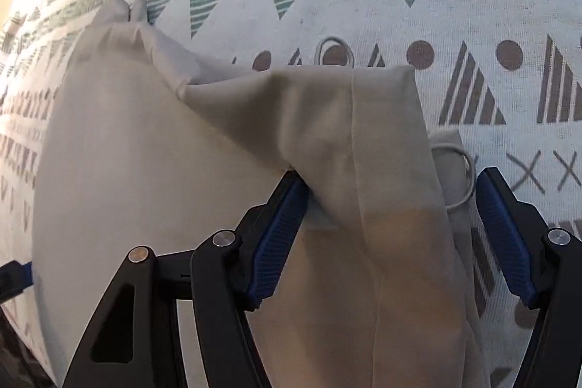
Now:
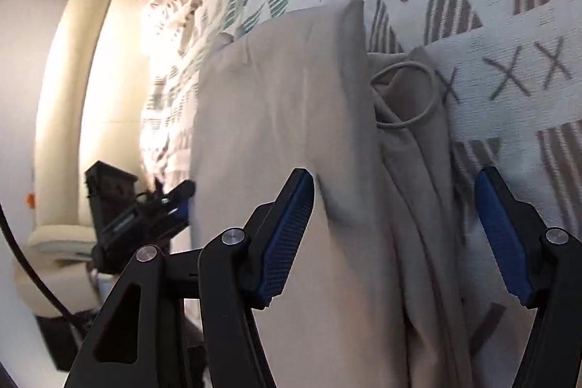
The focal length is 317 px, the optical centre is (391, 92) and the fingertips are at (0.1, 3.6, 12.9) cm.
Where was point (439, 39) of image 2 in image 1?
[460, 124]
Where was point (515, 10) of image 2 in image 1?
[539, 119]
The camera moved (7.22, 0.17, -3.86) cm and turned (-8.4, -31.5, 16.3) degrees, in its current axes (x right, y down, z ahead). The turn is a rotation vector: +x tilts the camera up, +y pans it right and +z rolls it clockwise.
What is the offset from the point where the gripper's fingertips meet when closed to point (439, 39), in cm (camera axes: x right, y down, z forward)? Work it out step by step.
In image 1: (460, 124)
Lens distortion: small
With the camera's turn undone = (460, 124) rotated by (8.4, 31.5, -16.3) degrees = (694, 20)
Parallax in x = 694 − 439 = 255 px
Pixels from centre = 694 − 391 = 303 px
Depth = (focal length × move right − pixels from centre × move ahead) ÷ parallax = (317 × 7.22 − 303 × (-3.86)) ÷ 255 = (2288.74 − (-1169.58)) ÷ 255 = 3458.32 ÷ 255 = 13.6 cm
Right of the camera = (x − centre x) × depth ÷ focal length = (439 − 391) × 13.6 ÷ 317 = 2.1 cm
Down from the camera = (y − centre y) × depth ÷ focal length = (39 − 92) × 13.6 ÷ 317 = -2.3 cm
From the fingertips = (right, down, depth) − fingertips = (2.1, -2.3, 13.6) − (0.1, 3.6, 12.9) = (2.0, -5.9, 0.7) cm
Is that point where the fingertips would close? no
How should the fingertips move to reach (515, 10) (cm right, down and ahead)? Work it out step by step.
In image 1: (539, 119)
Lens distortion: noticeable, but triangulation still works here
With the camera's turn undone = (539, 119) rotated by (8.4, 31.5, -16.3) degrees = (867, -34)
Parallax in x = 867 − 515 = 352 px
Pixels from centre = 867 − 391 = 476 px
Depth = (focal length × move right − pixels from centre × move ahead) ÷ parallax = (317 × 7.22 − 476 × (-3.86)) ÷ 352 = (2288.74 − (-1837.36)) ÷ 352 = 4126.1 ÷ 352 = 11.7 cm
Right of the camera ≈ 5.0 cm
Down from the camera ≈ -3.3 cm
From the fingertips = (right, down, depth) − fingertips = (5.0, -3.3, 11.7) − (0.1, 3.6, 12.9) = (4.9, -6.9, -1.2) cm
Is that point where the fingertips would close? no
